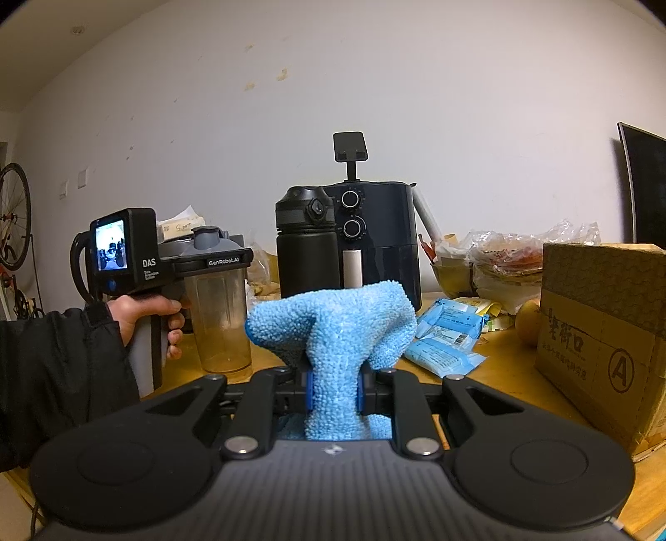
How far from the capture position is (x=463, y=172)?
0.94 metres

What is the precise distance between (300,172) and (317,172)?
0.06m

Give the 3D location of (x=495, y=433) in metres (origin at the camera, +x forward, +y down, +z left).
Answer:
(0.056, 0.034, -0.037)

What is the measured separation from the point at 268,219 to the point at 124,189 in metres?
0.77

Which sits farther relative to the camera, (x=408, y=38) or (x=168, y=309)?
(x=408, y=38)

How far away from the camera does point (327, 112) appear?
983mm

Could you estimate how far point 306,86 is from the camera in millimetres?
978

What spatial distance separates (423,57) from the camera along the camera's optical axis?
35.00 inches

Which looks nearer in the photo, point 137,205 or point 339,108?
point 339,108

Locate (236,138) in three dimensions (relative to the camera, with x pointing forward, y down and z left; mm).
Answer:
(1048, -537, 358)

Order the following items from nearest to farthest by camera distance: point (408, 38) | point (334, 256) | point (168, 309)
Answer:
point (168, 309), point (334, 256), point (408, 38)

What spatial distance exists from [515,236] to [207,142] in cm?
111.1

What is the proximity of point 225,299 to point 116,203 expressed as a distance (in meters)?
1.25

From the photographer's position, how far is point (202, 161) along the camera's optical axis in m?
1.08

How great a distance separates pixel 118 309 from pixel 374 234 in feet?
1.53

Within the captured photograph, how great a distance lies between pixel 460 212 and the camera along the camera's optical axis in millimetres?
965

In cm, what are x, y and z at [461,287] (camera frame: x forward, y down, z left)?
(71.1, 1.8, -31.9)

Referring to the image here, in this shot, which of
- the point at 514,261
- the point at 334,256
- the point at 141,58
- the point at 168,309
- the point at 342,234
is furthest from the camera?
the point at 141,58

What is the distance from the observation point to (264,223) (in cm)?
107.6

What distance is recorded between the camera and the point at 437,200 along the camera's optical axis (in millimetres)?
972

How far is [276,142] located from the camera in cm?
102.7

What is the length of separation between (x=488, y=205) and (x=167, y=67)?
1.51 meters

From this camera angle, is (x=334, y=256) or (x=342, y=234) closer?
(x=334, y=256)
